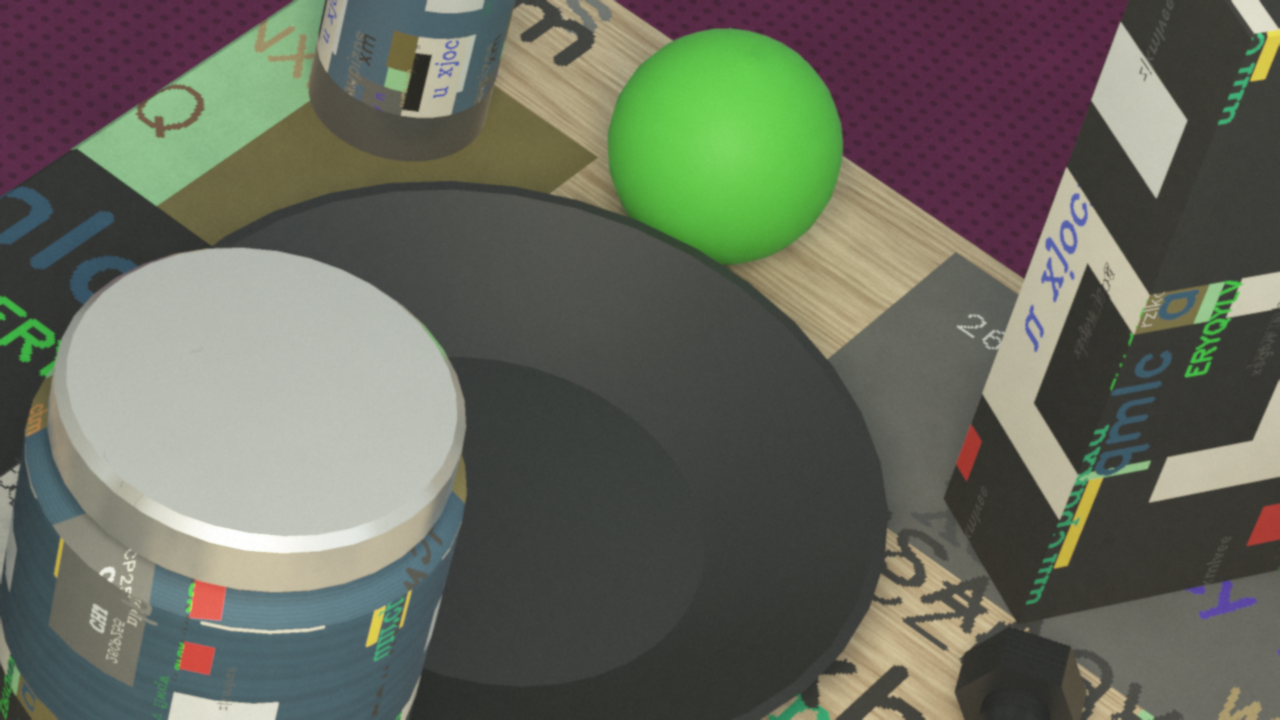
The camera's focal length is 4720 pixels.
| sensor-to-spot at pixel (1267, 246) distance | 1013 mm |
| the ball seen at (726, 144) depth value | 1108 mm |
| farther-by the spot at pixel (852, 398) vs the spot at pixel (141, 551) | 232 mm |
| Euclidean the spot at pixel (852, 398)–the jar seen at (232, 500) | 266 mm |
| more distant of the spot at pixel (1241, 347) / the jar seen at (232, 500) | the spot at pixel (1241, 347) |
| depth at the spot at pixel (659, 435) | 1098 mm |
